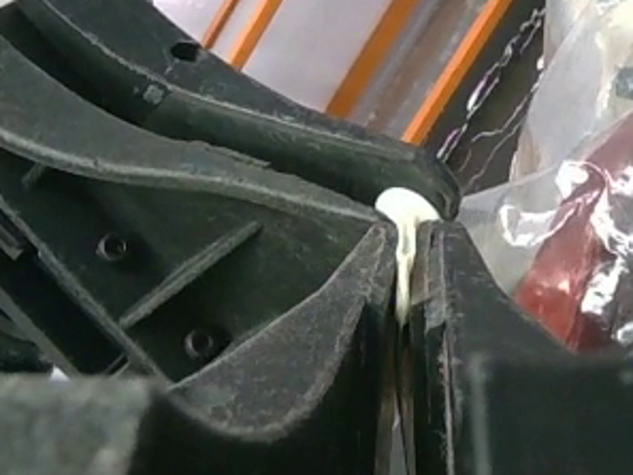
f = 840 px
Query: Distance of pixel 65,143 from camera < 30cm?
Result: Yes
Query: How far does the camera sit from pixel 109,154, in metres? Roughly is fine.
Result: I'd estimate 0.18m.
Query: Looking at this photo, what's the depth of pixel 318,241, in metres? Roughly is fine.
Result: Pixel 318,241 sits about 0.16m away.
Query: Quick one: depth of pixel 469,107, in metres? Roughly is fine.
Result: It's roughly 0.58m from the lens.
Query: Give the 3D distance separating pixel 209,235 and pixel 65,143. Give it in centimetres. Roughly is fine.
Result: ~3cm
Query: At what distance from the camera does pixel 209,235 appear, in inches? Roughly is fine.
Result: Pixel 209,235 sits about 7in away.
